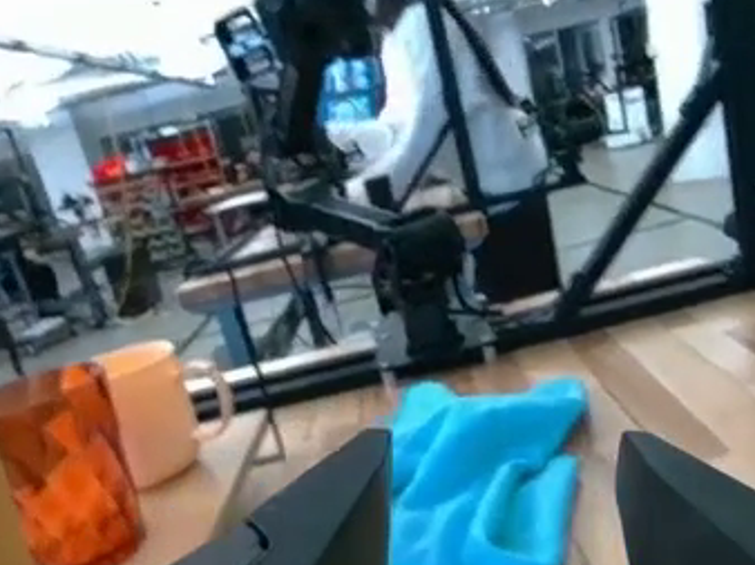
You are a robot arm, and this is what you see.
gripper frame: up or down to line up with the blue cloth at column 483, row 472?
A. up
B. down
B. down
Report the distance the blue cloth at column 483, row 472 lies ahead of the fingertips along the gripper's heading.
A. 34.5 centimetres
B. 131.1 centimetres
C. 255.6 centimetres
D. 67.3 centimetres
A. 34.5 centimetres
